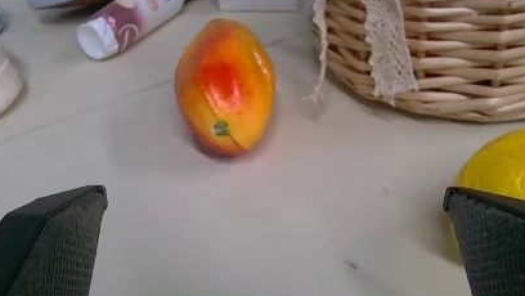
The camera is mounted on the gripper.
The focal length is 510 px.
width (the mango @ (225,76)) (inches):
2.0
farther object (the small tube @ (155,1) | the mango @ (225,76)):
small tube
